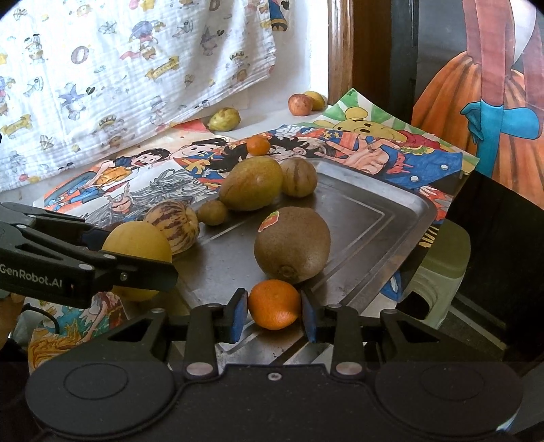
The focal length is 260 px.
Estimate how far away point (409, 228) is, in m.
0.230
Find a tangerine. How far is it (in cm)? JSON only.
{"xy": [274, 304], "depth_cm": 13.6}
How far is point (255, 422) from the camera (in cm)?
3.9
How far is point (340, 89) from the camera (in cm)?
59.0
